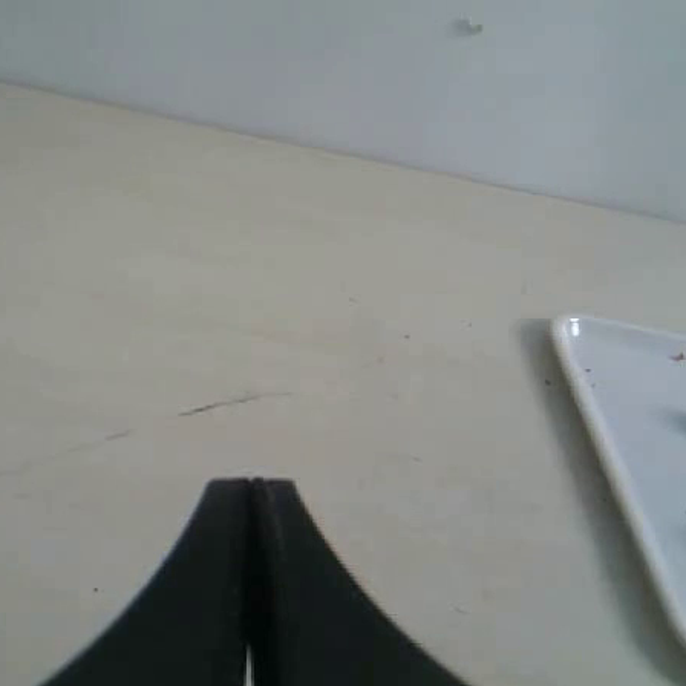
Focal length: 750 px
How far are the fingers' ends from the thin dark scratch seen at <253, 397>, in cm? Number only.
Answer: 29.7
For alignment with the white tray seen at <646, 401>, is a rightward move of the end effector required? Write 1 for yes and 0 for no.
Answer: 1
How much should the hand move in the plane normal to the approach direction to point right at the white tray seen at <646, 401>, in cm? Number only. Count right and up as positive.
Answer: 24.7, -13.4
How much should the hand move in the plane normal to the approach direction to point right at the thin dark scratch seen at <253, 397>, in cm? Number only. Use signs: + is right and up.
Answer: 0.1, -10.7
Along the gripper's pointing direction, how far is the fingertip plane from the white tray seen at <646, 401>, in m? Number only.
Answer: 0.329
